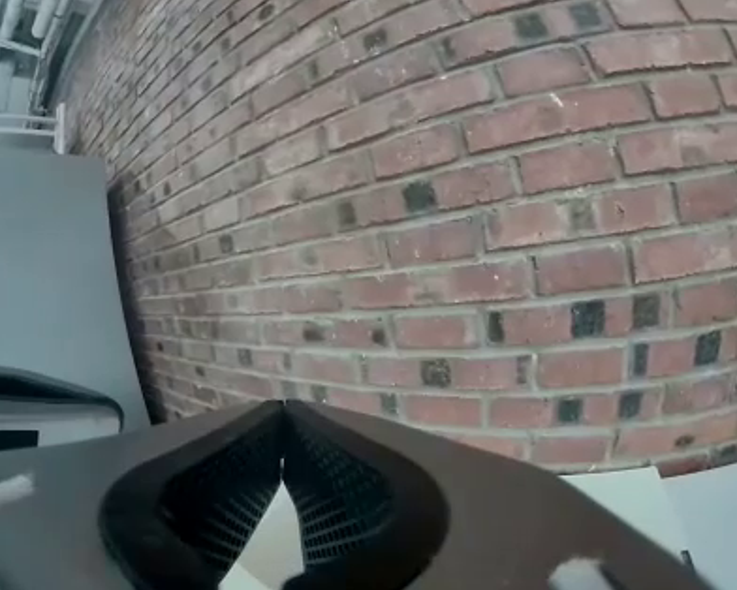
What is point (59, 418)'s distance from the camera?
7.7cm

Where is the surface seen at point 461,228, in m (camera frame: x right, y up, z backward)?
(0.116, 0.080, -0.353)

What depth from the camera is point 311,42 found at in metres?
0.35

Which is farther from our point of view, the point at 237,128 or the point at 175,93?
the point at 175,93

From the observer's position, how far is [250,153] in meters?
0.43

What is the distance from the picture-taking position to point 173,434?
64 mm

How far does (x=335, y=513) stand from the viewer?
0.246 ft

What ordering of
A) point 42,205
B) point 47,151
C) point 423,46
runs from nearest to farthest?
point 423,46 < point 42,205 < point 47,151

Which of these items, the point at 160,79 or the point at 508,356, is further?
the point at 160,79

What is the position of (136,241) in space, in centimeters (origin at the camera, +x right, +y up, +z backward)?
(-65.9, 14.9, -62.7)

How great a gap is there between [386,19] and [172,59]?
557mm

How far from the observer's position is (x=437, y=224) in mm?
361

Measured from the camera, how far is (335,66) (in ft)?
1.14

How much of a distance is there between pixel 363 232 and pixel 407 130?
14.8cm

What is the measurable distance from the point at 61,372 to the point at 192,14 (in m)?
0.97

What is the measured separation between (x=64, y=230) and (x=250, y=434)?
32.38 inches

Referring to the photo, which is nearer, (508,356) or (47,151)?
(508,356)

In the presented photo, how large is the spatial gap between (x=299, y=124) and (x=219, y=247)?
285 mm

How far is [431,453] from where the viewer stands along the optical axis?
75 mm

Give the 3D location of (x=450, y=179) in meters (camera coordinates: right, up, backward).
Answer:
(0.106, 0.139, -0.343)

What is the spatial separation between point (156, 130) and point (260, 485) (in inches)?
31.65

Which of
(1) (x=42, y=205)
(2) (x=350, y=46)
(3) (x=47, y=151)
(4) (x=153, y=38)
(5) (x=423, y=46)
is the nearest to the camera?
(5) (x=423, y=46)

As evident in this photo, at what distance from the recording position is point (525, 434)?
37.3 centimetres
